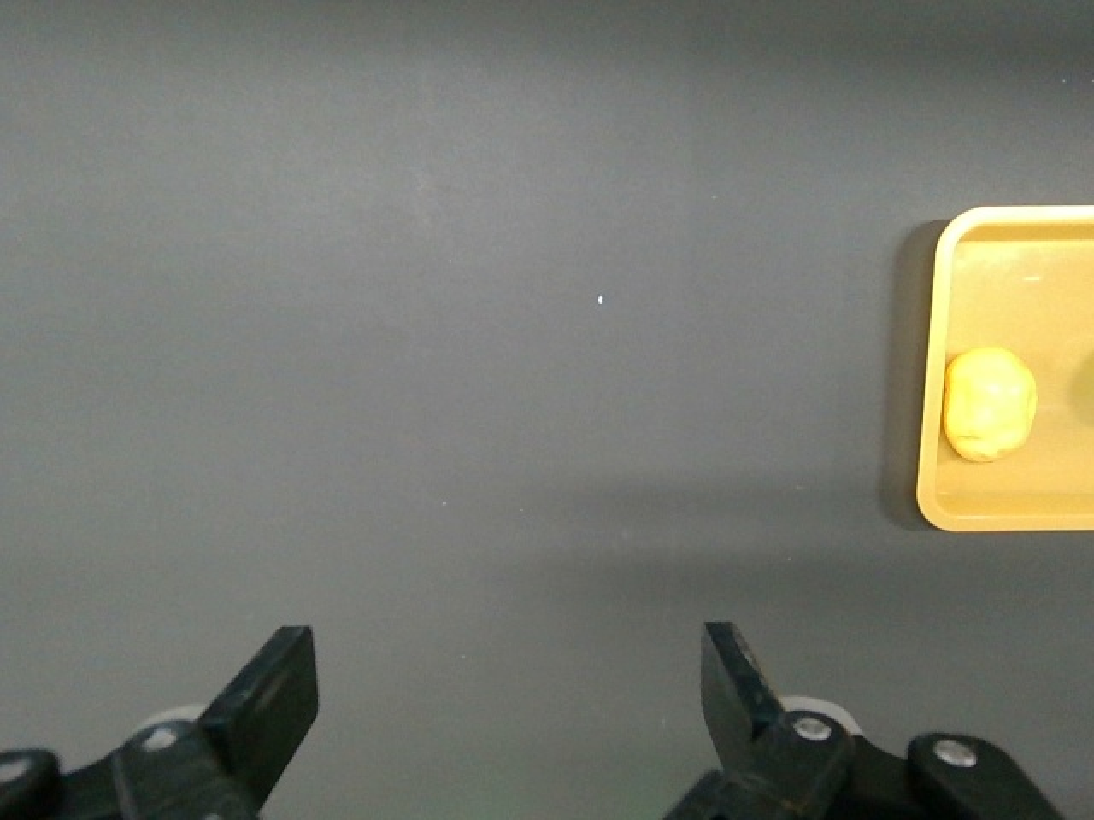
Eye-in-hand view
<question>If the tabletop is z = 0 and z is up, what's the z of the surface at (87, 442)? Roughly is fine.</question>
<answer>Approximately 0 cm</answer>
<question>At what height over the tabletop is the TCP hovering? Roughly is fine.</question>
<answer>Approximately 41 cm</answer>
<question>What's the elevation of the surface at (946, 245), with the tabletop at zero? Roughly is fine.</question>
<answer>Approximately 3 cm</answer>
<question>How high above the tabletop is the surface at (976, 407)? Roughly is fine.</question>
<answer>Approximately 5 cm</answer>
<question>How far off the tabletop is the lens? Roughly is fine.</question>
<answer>Approximately 56 cm</answer>
